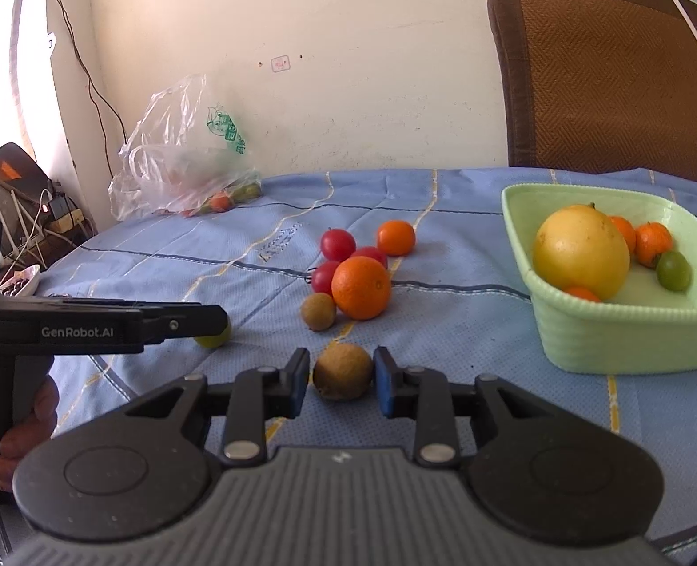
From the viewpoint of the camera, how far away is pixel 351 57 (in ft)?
1.273

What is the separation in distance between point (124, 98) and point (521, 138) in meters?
0.860

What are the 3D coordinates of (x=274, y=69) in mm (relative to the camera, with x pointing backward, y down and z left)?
(-439, -339, 116)

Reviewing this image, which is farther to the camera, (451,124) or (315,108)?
(315,108)

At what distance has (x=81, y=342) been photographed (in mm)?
103

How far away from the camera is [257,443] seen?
0.060 metres

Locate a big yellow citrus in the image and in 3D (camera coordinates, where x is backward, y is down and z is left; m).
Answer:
(580,257), at (-0.144, -0.013, -0.123)

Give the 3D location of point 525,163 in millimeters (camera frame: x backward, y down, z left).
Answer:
(-361, -152, -227)

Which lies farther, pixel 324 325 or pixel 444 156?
pixel 444 156

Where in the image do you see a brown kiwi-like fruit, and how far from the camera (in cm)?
(342, 377), 13.2 cm

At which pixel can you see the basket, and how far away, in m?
[613,343], 0.110 m

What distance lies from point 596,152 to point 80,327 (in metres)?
0.498

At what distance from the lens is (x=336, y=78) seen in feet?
1.363

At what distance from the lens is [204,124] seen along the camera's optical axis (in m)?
0.487

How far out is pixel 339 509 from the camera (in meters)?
0.044

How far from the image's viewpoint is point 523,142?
347 millimetres

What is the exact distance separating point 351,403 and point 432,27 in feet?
1.420

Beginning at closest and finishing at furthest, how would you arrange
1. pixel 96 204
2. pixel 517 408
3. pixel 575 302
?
pixel 517 408 < pixel 575 302 < pixel 96 204

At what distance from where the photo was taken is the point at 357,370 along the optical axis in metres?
0.133

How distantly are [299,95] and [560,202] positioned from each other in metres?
0.404
